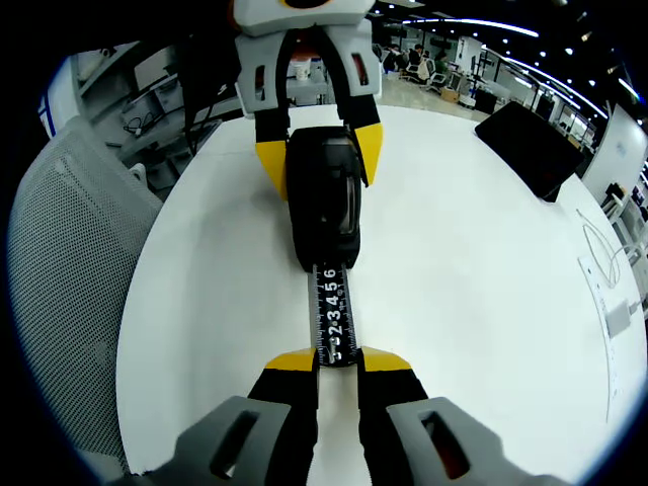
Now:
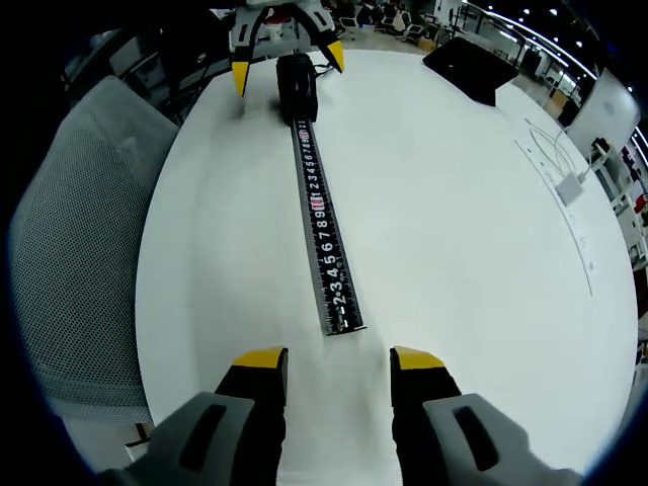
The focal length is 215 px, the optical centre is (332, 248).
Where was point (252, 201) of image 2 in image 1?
hidden
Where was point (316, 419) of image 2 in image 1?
out of view
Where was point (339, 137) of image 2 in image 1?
[390, 312]
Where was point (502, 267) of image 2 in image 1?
out of view
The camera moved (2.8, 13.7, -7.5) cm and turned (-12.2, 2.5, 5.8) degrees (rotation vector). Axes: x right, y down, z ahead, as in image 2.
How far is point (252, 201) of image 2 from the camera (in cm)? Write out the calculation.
Same point in image 1: hidden, so can't triangulate
Depth by eye: about 18.8 cm
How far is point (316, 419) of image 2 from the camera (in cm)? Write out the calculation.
Same point in image 1: out of view, so can't triangulate
Depth by eye: about 11.7 cm
